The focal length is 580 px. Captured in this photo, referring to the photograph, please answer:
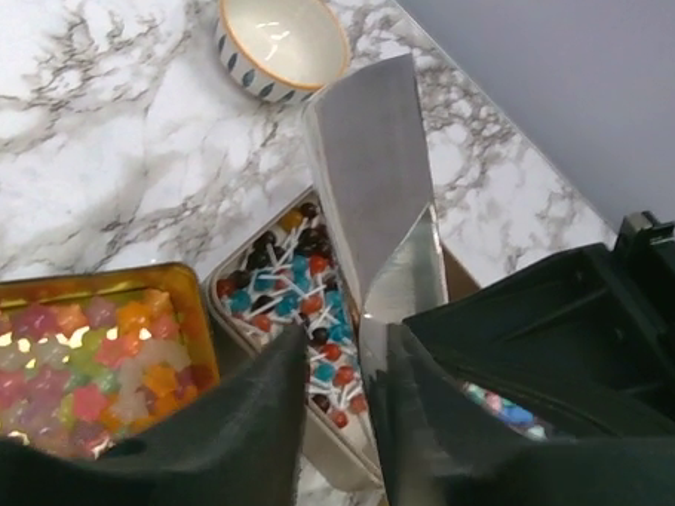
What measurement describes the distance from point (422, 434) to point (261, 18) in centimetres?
48.3

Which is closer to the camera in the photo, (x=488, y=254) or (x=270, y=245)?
(x=270, y=245)

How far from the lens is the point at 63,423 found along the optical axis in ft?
1.055

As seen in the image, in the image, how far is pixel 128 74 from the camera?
0.441 m

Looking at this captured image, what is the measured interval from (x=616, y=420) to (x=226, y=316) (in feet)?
0.749

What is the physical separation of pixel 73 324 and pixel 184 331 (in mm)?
63

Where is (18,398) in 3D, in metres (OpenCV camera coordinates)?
(-0.170, 0.078, 0.315)

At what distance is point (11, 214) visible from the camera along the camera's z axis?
361mm

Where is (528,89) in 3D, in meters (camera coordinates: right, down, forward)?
(0.237, -0.202, 0.709)

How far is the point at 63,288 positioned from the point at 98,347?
4.0 centimetres

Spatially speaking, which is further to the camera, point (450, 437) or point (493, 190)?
point (493, 190)

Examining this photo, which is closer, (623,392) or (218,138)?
(623,392)

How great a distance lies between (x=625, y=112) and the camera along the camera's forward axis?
67.2 cm

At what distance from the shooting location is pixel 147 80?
1.468 feet

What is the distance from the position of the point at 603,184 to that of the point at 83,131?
627 mm

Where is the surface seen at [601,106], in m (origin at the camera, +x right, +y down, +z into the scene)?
(0.317, -0.176, 0.681)

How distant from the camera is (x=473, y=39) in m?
0.699

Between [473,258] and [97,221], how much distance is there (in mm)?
342

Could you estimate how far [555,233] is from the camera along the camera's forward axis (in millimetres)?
654

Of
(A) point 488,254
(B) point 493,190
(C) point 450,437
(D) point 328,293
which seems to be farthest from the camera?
(B) point 493,190

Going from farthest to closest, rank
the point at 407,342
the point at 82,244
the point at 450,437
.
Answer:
the point at 82,244
the point at 407,342
the point at 450,437

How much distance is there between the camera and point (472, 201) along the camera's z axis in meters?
0.597

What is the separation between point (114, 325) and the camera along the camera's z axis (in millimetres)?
356
